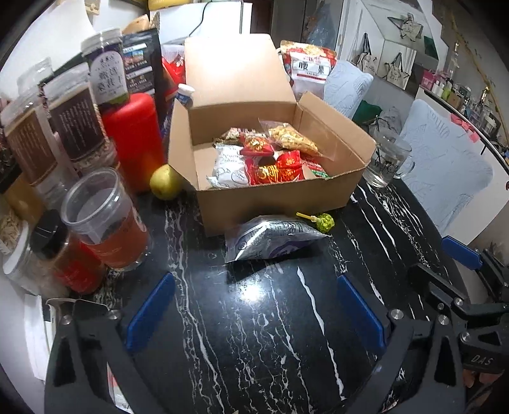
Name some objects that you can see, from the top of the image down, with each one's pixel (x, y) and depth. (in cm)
- red snack packet: [175, 74]; 29.7 cm
- cardboard box: [239, 81]; 34.3 cm
- red snack packet: [256, 144]; 28.7 cm
- glass mug: [391, 152]; 27.7 cm
- red snack packet: [288, 167]; 28.5 cm
- white snack packet: [228, 171]; 28.6 cm
- yellow pear: [165, 183]; 25.6 cm
- clear plastic cup: [99, 192]; 17.5 cm
- green wrapped lollipop: [324, 222]; 25.7 cm
- silver snack bag: [268, 237]; 21.2 cm

